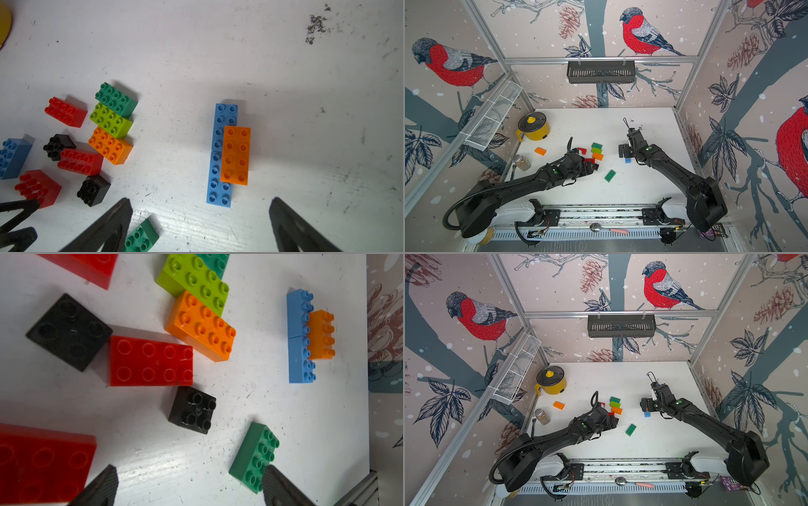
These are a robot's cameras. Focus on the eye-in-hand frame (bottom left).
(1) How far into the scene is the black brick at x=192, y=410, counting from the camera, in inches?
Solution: 5.5 inches
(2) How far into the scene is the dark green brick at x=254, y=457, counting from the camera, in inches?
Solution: 7.3 inches
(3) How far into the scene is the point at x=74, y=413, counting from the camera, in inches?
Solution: 4.2 inches
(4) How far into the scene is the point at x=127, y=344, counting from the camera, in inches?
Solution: 4.2 inches
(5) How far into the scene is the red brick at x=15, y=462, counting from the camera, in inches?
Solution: 3.0 inches
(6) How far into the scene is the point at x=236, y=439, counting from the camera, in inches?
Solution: 7.8 inches
